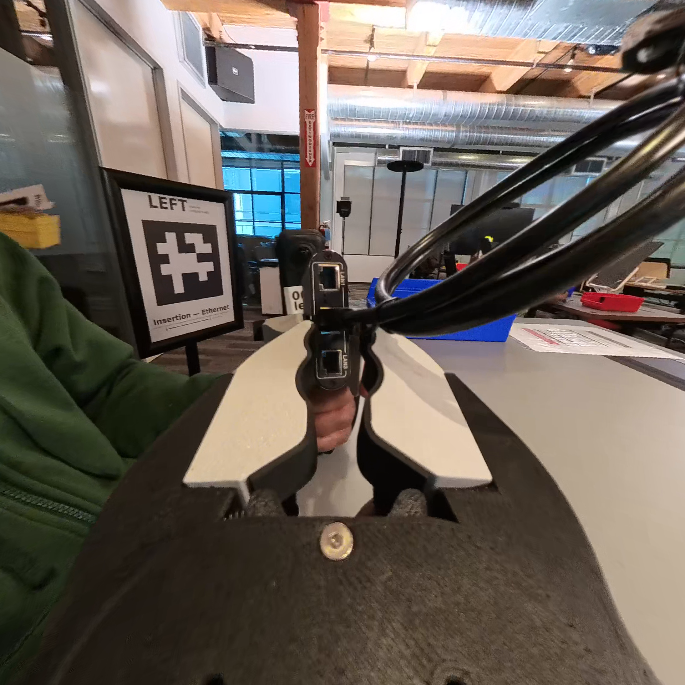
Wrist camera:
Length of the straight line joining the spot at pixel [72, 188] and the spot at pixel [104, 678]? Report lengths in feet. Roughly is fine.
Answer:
approx. 9 feet
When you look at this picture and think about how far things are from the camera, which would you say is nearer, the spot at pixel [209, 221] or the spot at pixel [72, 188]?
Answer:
the spot at pixel [209, 221]
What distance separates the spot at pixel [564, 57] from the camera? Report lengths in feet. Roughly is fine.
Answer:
approx. 12 feet
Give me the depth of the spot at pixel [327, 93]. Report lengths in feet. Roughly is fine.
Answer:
approx. 13 feet
